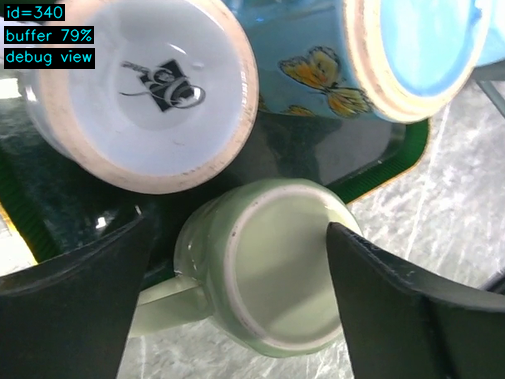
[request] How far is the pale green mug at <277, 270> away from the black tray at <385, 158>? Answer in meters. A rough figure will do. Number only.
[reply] 0.21
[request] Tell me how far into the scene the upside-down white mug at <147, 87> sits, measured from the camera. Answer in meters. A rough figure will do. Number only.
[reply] 0.10
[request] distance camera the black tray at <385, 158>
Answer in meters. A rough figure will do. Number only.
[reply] 0.30
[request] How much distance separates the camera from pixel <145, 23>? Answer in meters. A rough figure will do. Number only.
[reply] 0.09
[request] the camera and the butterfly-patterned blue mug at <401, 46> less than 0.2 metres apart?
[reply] Yes.
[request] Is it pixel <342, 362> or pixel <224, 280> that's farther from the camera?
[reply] pixel <342, 362>
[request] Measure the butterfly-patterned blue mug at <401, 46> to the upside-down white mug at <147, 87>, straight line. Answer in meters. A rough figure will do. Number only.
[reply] 0.09
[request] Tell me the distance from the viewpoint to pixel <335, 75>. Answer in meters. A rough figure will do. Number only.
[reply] 0.13
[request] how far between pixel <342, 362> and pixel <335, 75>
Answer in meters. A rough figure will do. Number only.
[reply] 0.34
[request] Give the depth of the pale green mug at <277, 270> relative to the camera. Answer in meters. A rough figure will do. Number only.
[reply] 0.14
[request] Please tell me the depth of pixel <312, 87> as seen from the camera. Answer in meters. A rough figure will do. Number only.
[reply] 0.14
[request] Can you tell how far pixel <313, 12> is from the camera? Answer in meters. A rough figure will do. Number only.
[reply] 0.12
